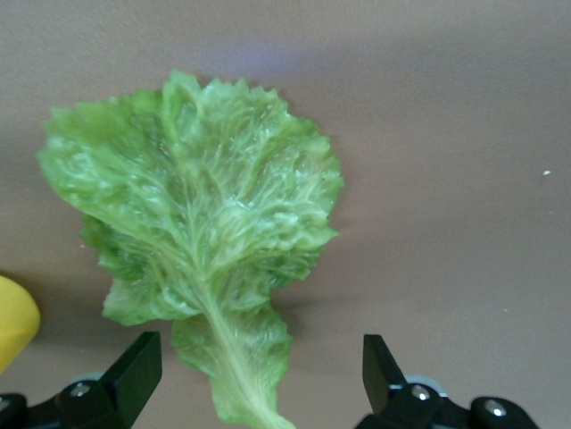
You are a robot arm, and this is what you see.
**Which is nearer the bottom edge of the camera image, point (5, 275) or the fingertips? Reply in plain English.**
The fingertips are nearer the bottom of the camera image than point (5, 275).

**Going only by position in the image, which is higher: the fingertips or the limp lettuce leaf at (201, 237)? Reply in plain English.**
In the image, the limp lettuce leaf at (201, 237) appears higher than the fingertips.

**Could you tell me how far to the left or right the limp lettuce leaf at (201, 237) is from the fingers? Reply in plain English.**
The off-center distance of the limp lettuce leaf at (201, 237) from the gripper centerline is 0.024m left.

